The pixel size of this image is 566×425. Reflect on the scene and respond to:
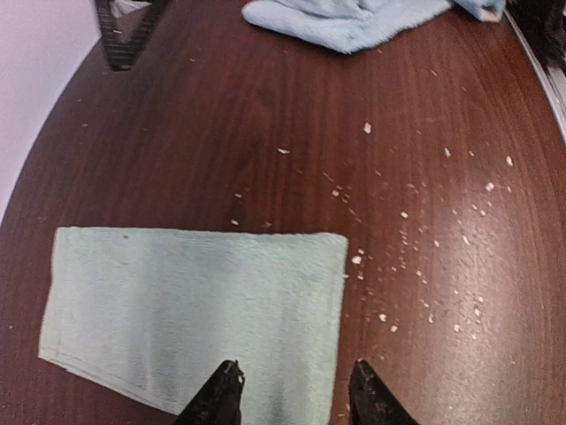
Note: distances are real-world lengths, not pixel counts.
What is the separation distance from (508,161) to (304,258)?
6.84 inches

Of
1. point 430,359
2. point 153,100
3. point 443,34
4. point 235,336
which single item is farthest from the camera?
point 153,100

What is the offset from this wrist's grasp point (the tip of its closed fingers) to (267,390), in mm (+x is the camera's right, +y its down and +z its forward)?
(-16, 53, 73)

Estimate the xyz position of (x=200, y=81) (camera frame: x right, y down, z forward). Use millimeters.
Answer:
(-97, -150, 287)

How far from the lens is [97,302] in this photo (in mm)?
200

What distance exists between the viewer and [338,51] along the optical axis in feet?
0.853

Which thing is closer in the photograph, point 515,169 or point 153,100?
point 515,169

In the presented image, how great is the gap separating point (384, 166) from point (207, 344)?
0.172m

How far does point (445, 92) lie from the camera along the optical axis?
0.714ft

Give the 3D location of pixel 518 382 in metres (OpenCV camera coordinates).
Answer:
(0.145, 0.102, 0.131)

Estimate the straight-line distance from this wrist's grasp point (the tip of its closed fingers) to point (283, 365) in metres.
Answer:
0.086

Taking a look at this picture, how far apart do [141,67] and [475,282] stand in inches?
17.47

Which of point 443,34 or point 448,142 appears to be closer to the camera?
point 448,142

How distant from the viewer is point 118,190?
0.840 feet

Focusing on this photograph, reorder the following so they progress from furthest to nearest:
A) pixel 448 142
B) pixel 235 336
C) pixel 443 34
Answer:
pixel 443 34 → pixel 448 142 → pixel 235 336

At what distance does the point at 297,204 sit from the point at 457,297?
125mm

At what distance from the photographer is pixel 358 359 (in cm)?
16.3

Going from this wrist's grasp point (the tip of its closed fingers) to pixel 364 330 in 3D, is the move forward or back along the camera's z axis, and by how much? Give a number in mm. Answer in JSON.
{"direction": "forward", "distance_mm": 75}

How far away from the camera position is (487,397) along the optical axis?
0.134m

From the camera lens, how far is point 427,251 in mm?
177

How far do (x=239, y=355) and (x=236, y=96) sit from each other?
8.78 inches

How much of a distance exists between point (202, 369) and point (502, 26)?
0.452 metres

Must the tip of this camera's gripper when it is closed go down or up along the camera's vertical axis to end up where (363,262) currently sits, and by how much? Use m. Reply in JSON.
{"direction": "up", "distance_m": 0.027}

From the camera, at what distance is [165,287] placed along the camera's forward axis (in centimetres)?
19.1

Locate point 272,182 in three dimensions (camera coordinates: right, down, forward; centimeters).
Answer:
(-1.3, -2.9, 21.9)

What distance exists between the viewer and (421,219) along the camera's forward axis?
0.185 meters

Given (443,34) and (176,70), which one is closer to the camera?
(443,34)
